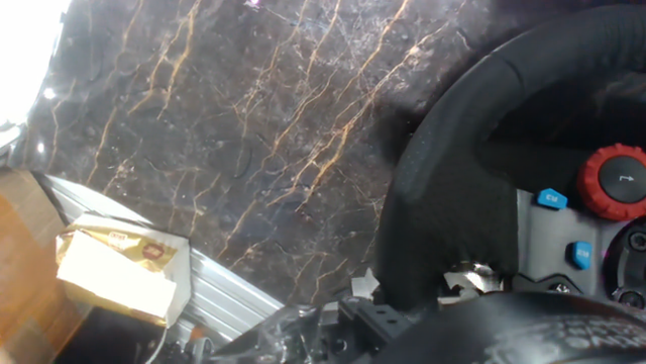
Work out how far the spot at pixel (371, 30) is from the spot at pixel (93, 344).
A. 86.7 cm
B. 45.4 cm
B.

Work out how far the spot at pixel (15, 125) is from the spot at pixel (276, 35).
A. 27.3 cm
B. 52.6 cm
A.

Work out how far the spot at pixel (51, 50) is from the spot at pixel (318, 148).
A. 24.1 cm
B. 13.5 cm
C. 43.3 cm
A.

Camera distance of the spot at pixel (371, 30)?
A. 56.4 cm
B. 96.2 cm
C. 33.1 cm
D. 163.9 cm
C.

